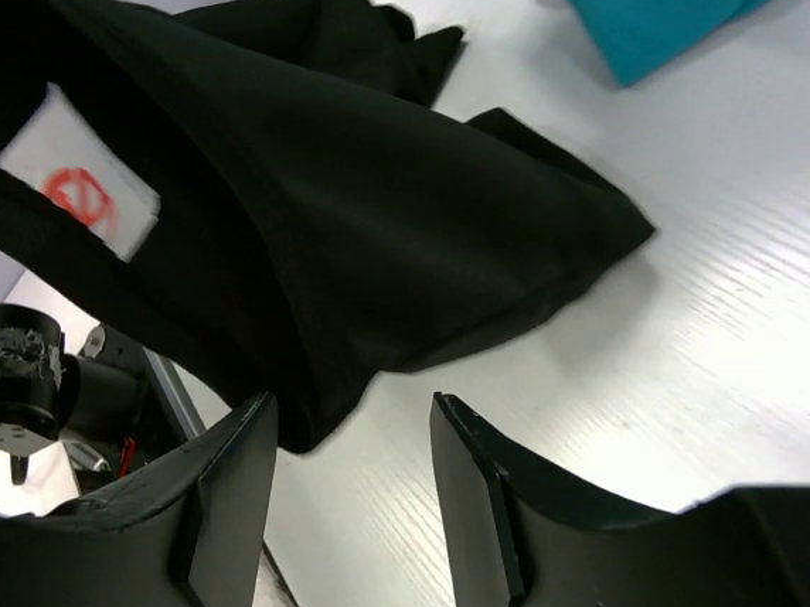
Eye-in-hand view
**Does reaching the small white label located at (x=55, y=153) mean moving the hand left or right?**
The answer is left.

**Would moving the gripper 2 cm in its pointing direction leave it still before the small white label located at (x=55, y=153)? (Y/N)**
Y.

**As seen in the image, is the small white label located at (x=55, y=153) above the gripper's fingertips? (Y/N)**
Y.

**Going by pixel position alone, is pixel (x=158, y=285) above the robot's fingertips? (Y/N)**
Y.

